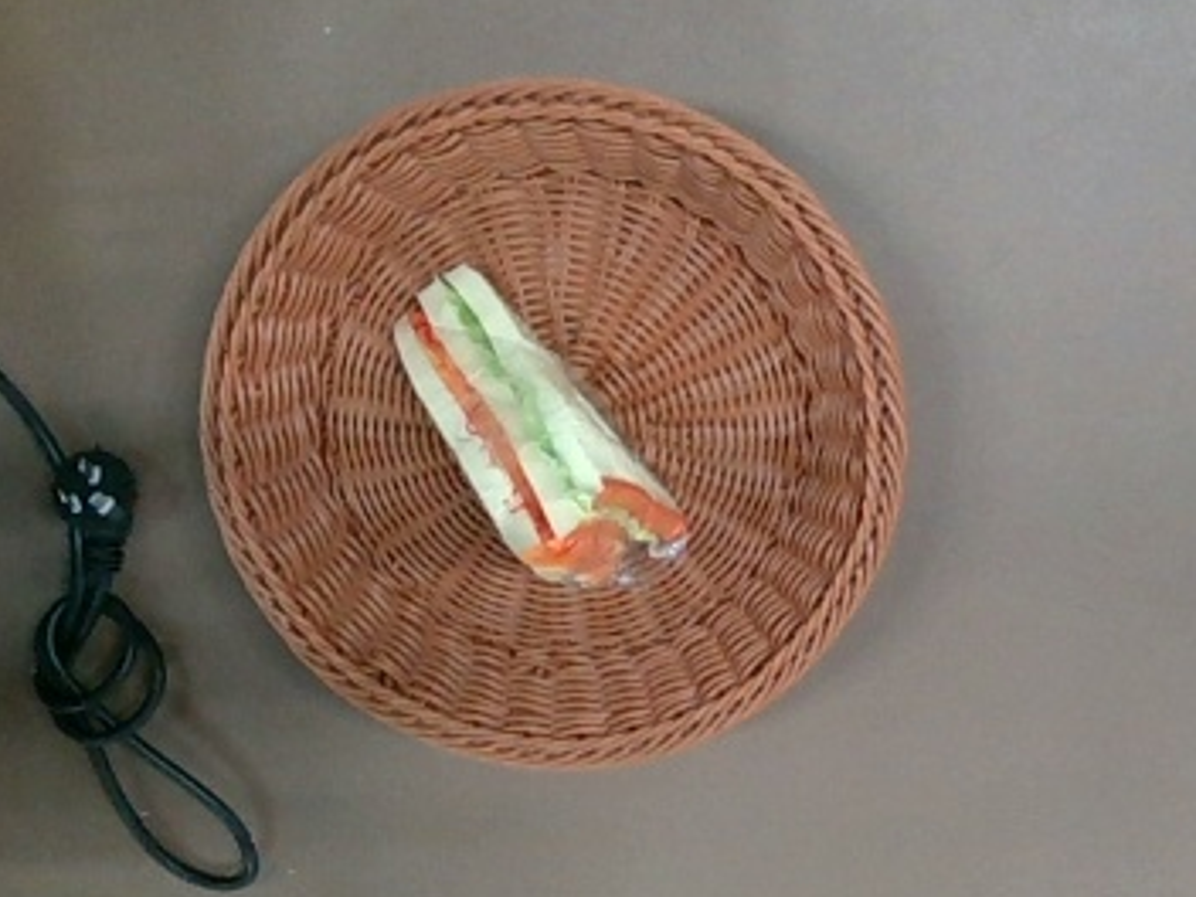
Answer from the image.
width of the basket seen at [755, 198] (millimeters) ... 298
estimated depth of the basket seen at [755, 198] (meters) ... 0.539
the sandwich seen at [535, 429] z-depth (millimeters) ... 516
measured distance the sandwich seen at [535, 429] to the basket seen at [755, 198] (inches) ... 5.2
